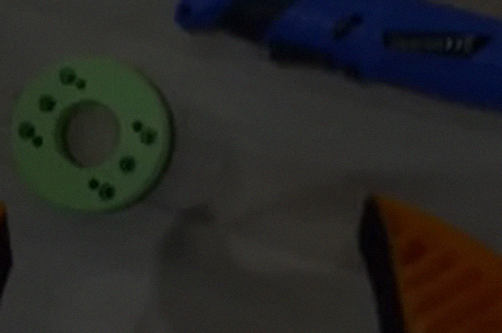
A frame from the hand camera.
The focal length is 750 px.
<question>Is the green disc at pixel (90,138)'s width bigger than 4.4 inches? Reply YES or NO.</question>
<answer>NO</answer>
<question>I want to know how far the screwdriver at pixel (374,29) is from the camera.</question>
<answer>approx. 14.7 inches</answer>
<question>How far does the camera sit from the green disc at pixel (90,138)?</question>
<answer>approx. 16.9 inches</answer>
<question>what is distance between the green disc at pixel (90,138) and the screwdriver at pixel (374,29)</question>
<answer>approx. 6.5 inches</answer>
